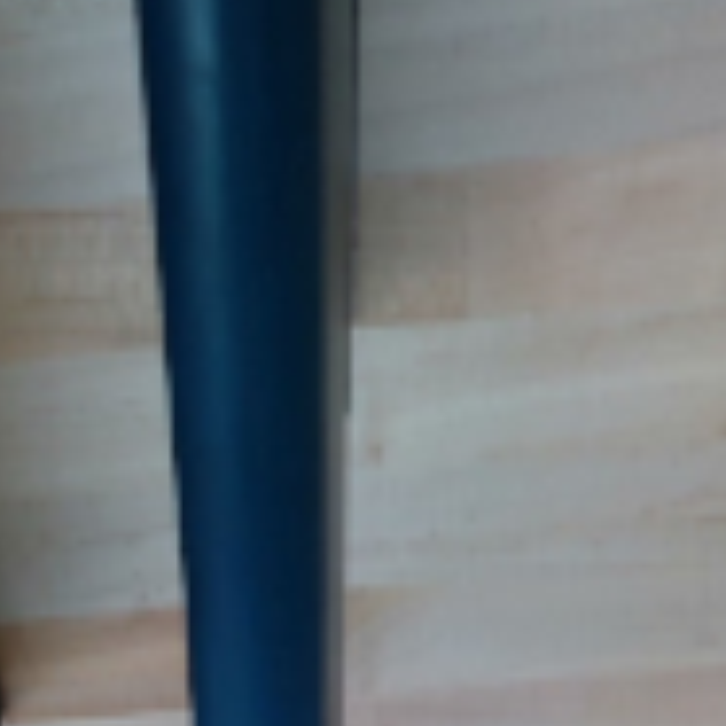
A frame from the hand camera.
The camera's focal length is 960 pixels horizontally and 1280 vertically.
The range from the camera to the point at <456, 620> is 13 inches.
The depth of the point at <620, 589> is 13 inches.
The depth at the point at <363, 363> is 11 inches.
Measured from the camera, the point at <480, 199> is 10 inches away.
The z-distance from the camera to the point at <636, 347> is 11 inches.
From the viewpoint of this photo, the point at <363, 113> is 10 inches away.
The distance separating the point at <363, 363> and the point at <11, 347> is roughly 4 inches.
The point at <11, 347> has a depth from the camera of 11 inches.
